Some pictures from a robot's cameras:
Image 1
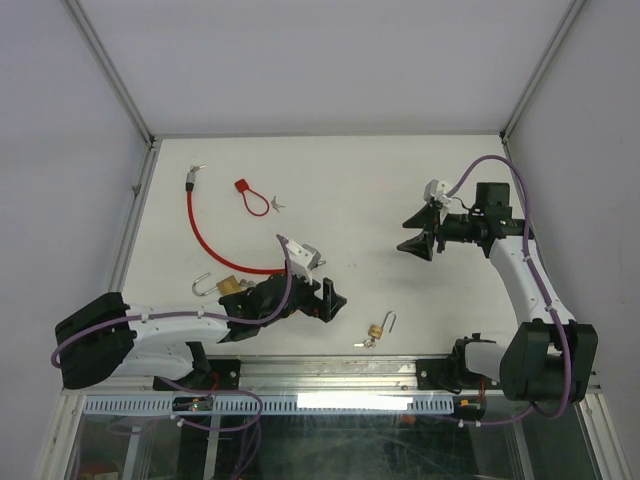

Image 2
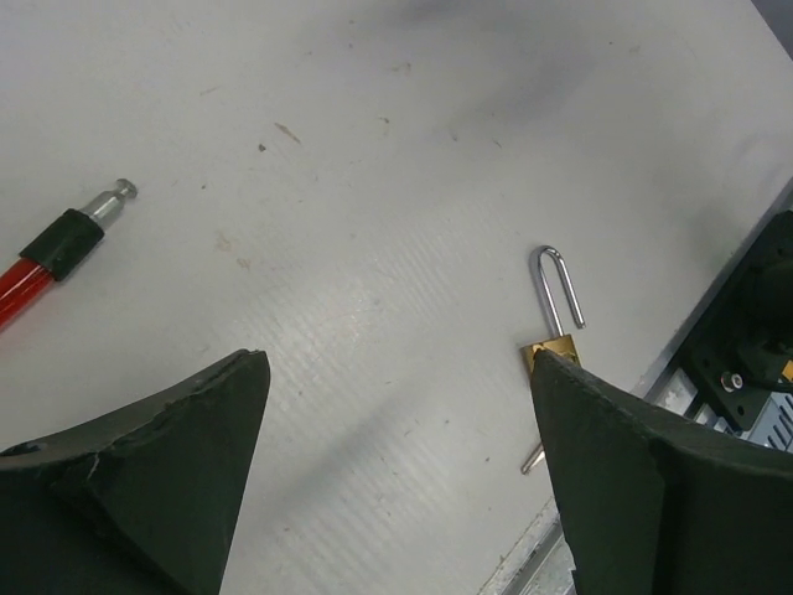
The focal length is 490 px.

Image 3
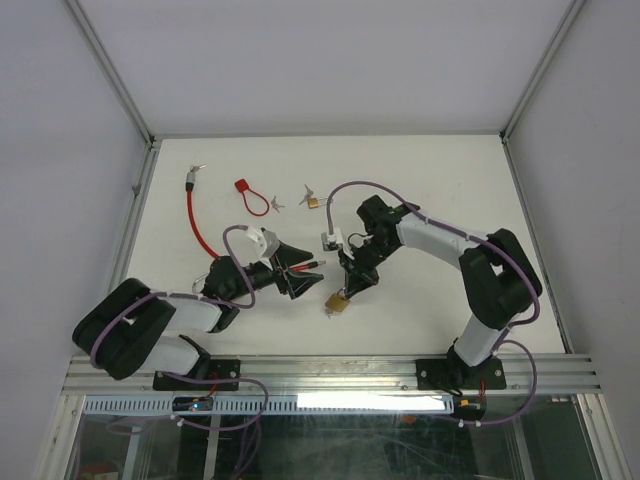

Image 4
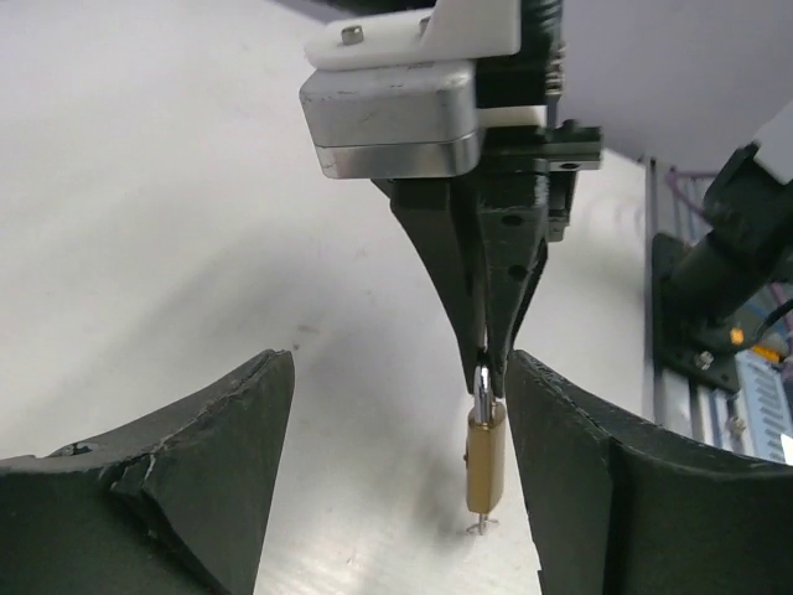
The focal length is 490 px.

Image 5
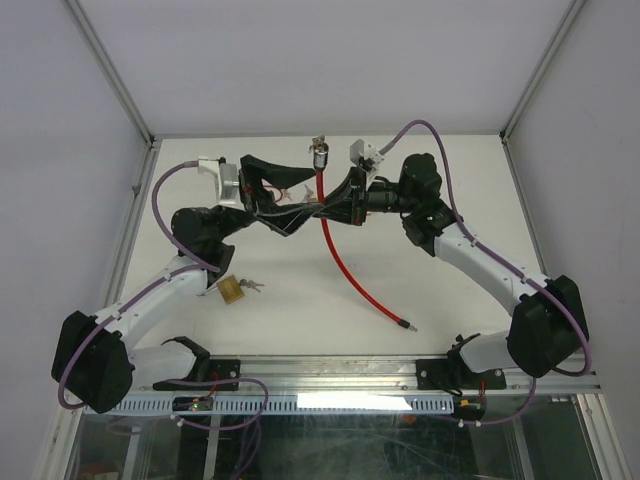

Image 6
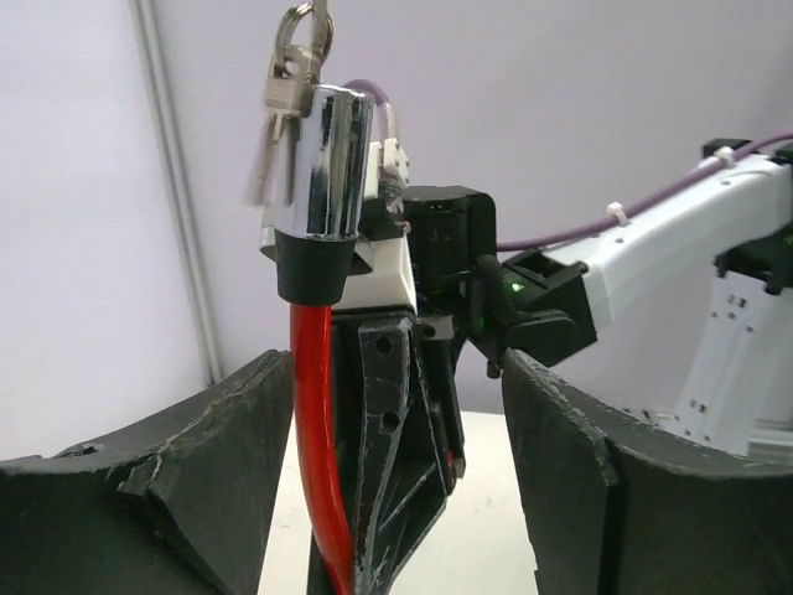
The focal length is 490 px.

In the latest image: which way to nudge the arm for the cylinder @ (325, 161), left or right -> Left.
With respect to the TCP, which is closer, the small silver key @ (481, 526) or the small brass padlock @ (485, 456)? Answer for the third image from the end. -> The small brass padlock.
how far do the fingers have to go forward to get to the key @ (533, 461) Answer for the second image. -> 1.8 cm.
